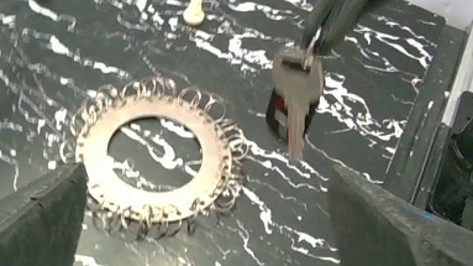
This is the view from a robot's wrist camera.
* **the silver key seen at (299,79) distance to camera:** 199 millimetres.
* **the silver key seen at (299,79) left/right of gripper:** Right.
